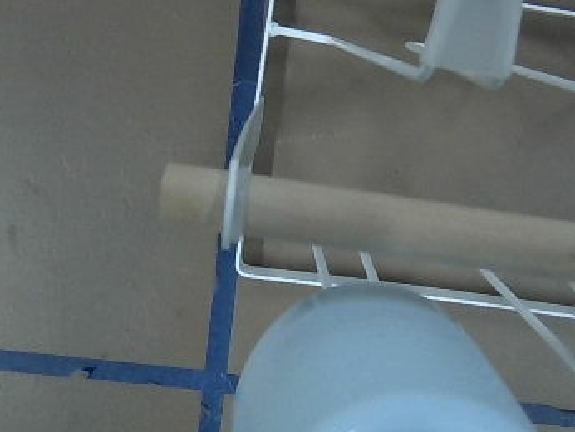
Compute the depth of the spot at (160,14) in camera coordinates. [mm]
roughly 325 millimetres
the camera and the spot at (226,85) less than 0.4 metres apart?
yes
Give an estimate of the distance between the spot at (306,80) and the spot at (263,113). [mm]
roughly 24 millimetres
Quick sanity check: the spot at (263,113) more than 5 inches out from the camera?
yes
